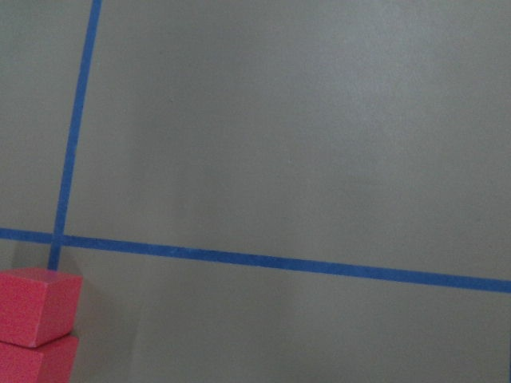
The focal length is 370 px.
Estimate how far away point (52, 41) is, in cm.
34.9
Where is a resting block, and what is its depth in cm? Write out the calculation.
Pixel: (37, 297)
Opposite edges: (41, 269), (41, 344)
Span in the image = 344 - 269 = 75 px
True span: about 5.9 cm
Depth = focal length * true span / span in the image = 370 * 5.9 / 75 = 29.1 cm
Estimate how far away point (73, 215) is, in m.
0.34
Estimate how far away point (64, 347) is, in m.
0.31
